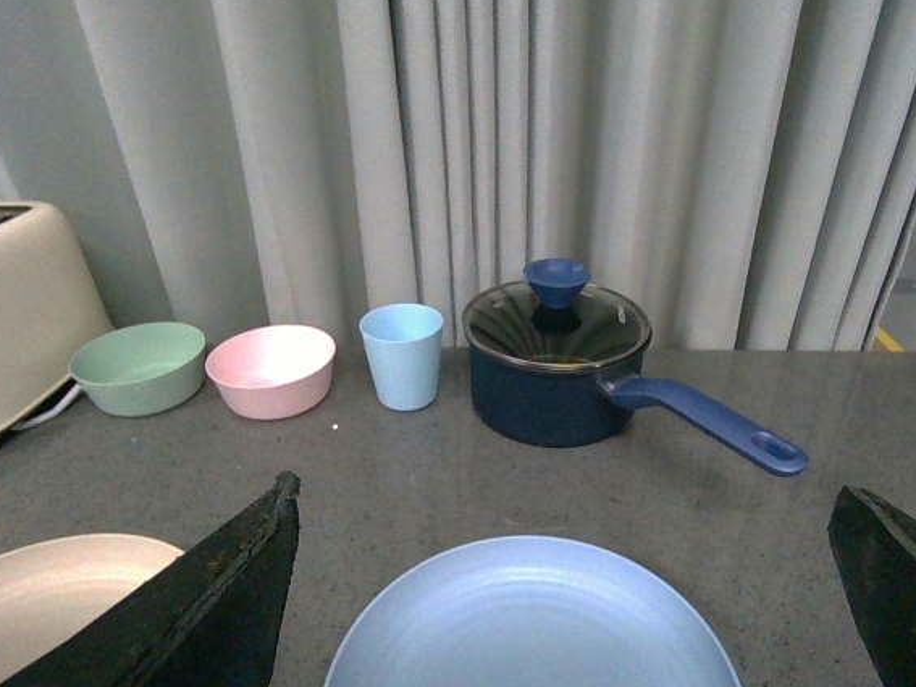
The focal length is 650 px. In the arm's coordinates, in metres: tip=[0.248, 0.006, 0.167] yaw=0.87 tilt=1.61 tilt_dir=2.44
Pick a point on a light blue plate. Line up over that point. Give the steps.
Light blue plate: at (529, 642)
Spot straight below the gripper: below the image
Error right in the image ≈ -0.002 m
Error up in the image ≈ 0.180 m
Image right, in the arm's axes = (cos(yaw), sin(yaw)) = (cos(0.87), sin(0.87)) = (0.645, 0.764)
Image up, in the arm's axes = (-sin(yaw), cos(yaw)) = (-0.764, 0.645)
Move = error right * image right + error up * image up = -0.002 * (0.645, 0.764) + 0.180 * (-0.764, 0.645) = (-0.139, 0.115) m
Target = tip + move = (0.248, 0.006) + (-0.139, 0.115) = (0.109, 0.121) m
Length of the move = sqrt((-0.139)^2 + 0.115^2) = 0.180 m
Lined up already (within 0.02 m)? 0.180 >= 0.02, so no
